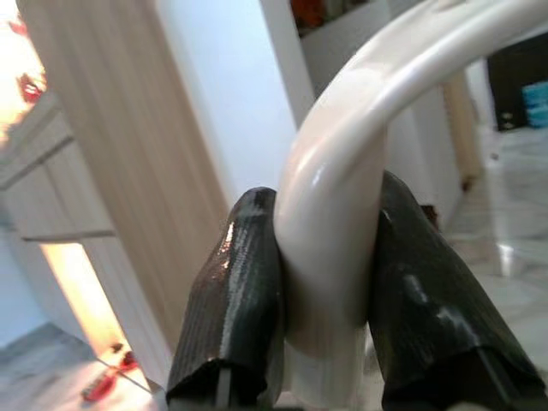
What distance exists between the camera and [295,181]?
0.061m

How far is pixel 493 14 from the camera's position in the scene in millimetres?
74

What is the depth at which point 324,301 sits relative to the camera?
6.9 centimetres

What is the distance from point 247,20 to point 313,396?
42.63 inches

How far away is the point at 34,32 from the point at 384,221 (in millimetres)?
1207

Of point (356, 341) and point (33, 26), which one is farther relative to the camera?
point (33, 26)

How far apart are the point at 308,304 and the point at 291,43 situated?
108.3 centimetres

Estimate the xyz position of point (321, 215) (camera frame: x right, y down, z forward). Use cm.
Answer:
(0.8, 0.3, 6.0)

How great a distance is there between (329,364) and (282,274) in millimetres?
29

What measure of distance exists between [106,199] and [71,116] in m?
0.252

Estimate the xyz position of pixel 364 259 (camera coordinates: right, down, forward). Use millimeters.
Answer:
(17, 11, 66)

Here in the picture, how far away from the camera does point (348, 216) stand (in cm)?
6.1

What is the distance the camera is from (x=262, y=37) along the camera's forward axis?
3.260ft

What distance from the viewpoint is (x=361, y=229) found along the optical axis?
6.3 cm

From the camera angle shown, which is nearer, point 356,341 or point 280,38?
point 356,341

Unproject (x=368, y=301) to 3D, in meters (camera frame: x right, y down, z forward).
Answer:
(0.019, 0.021, 0.071)

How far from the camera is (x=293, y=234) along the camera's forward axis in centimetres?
6.3

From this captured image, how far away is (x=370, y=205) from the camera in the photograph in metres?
0.062

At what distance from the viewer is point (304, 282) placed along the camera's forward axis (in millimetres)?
67

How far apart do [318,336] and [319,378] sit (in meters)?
0.016
